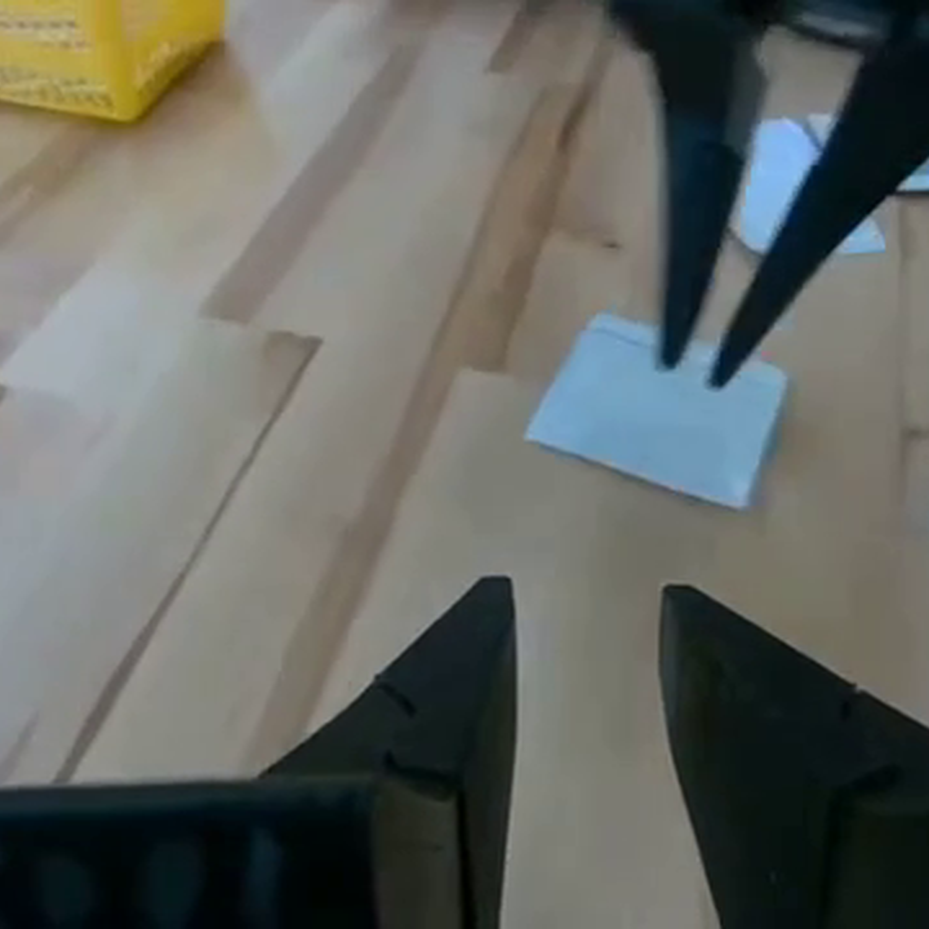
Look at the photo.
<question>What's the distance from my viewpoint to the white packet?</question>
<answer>About 243 mm.</answer>
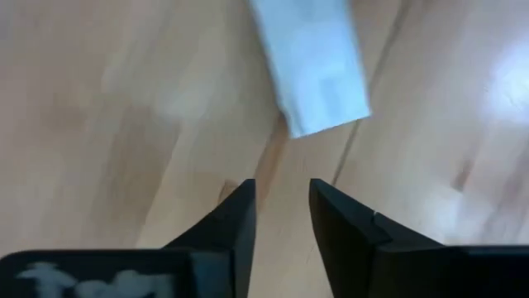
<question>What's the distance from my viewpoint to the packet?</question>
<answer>About 147 mm.</answer>
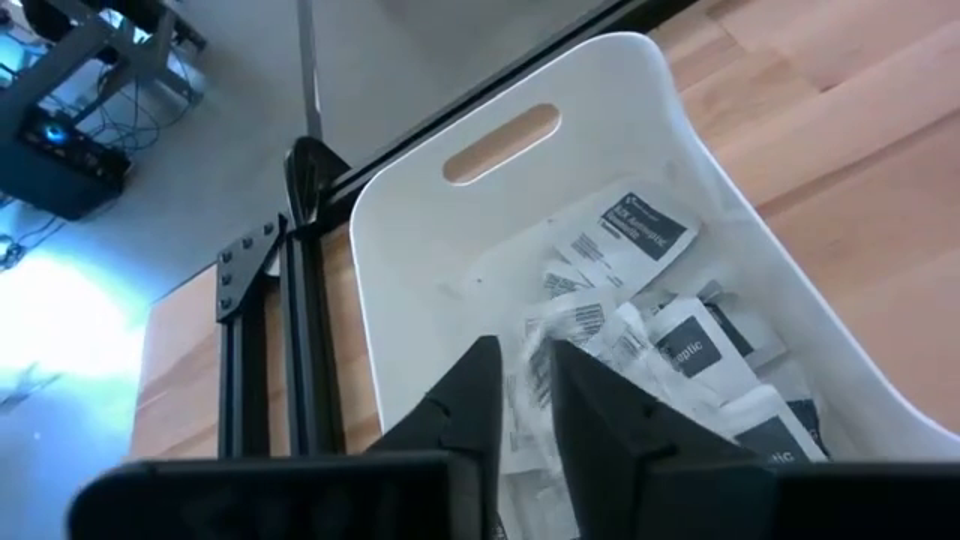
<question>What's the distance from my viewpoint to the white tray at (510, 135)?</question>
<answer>About 216 mm.</answer>
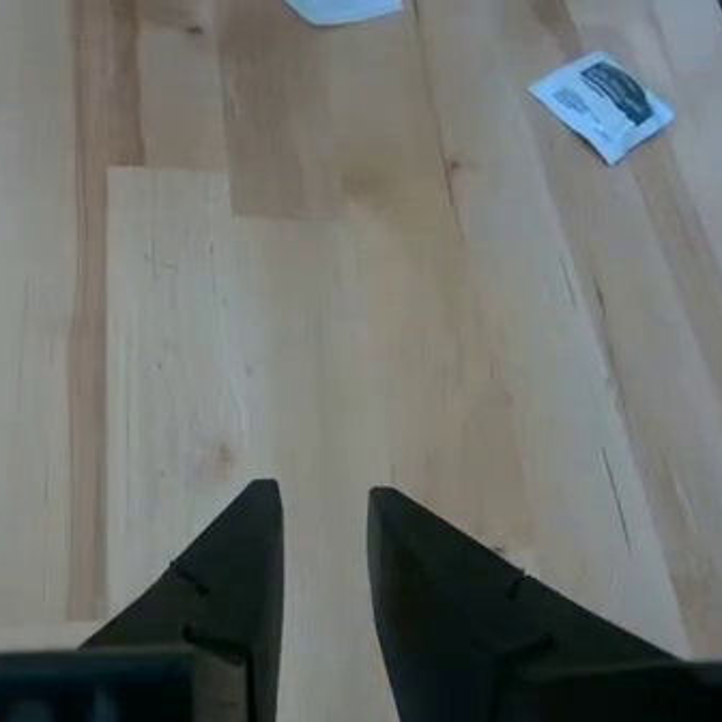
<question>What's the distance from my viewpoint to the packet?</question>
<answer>About 309 mm.</answer>
